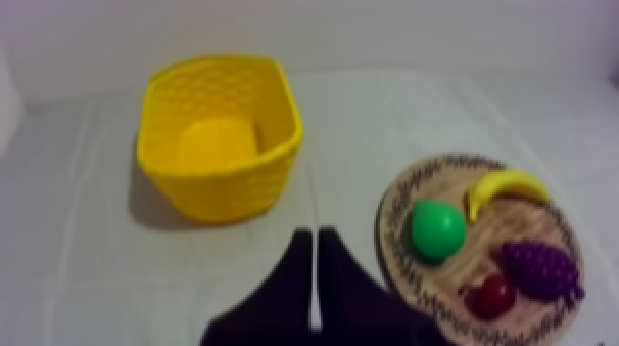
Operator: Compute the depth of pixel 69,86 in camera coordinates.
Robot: Pixel 69,86 sits about 57.9 cm away.
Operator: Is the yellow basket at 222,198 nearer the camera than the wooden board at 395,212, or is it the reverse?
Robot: The yellow basket is closest.
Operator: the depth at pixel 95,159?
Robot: The camera is 50.2 cm from pixel 95,159.
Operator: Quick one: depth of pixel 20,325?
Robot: It's 30.4 cm away.
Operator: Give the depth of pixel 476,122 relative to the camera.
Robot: Its depth is about 63.8 cm.
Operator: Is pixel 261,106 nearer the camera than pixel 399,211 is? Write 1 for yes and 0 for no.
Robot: 0
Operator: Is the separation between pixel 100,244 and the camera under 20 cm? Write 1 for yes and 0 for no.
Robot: 0
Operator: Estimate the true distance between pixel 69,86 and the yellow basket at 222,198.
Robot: About 47.5 cm.
